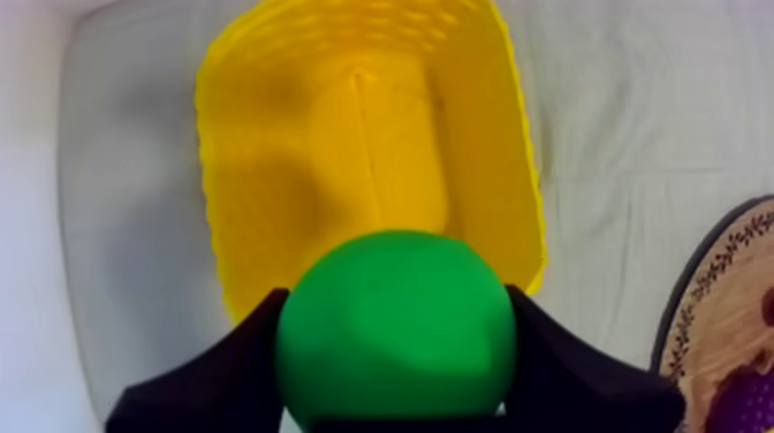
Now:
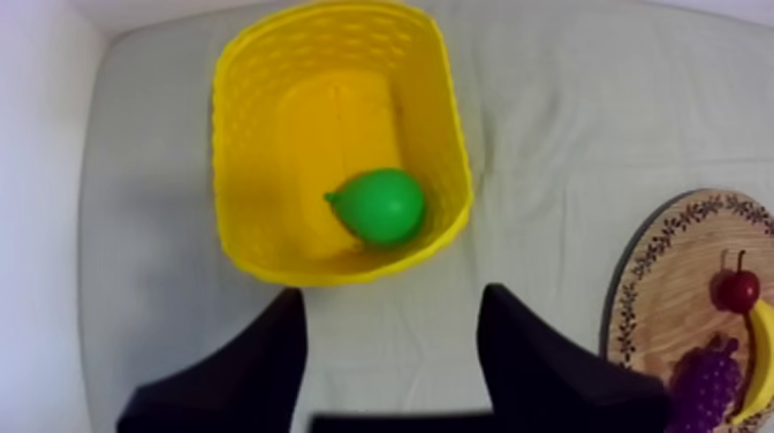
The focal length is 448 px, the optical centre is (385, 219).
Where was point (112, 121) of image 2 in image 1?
[83, 123]
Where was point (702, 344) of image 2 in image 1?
[747, 361]
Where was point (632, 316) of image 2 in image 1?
[686, 340]
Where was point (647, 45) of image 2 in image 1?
[720, 22]
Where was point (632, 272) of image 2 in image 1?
[692, 294]
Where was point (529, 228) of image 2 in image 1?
[588, 246]
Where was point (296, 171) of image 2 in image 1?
[312, 183]
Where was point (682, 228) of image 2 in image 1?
[745, 243]
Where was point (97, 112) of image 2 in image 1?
[65, 112]
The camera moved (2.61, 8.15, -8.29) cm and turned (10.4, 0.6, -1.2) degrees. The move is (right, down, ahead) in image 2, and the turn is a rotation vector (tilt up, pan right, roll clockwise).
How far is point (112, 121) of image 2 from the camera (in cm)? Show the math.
Same point in image 1: (83, 123)
Lens distortion: too large to triangulate
Depth ≈ 45.1 cm
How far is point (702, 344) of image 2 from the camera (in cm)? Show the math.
Same point in image 1: (747, 361)
Lens distortion: too large to triangulate
Depth ≈ 40.0 cm
